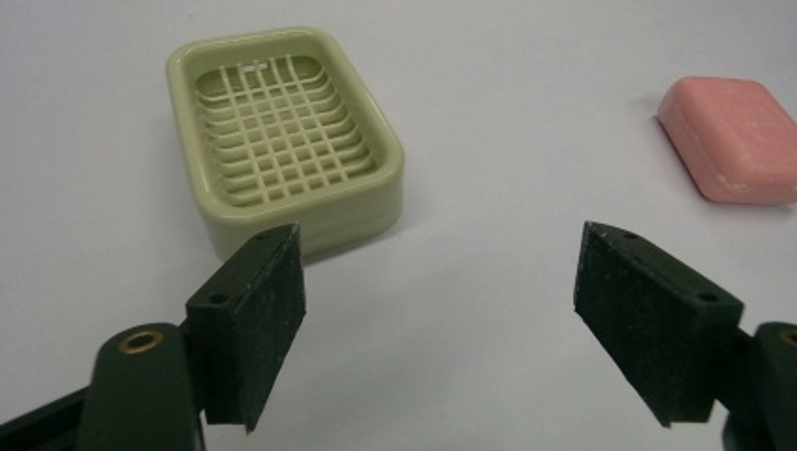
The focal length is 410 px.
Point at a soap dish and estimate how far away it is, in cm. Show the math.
Pixel: (294, 153)
Opposite edges: (187, 163), (383, 119)
Apparent span = √((383 - 187)² + (163 - 119)²) = 201 px
True span ≈ 8.2 cm
Distance from the camera = focal length · true span / apparent span = 410 · 8.2 / 201 = 16.7 cm
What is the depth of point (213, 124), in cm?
19.1
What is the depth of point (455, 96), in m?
0.25
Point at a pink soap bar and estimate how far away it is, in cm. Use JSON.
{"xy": [728, 126], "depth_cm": 20.8}
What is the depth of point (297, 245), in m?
0.10
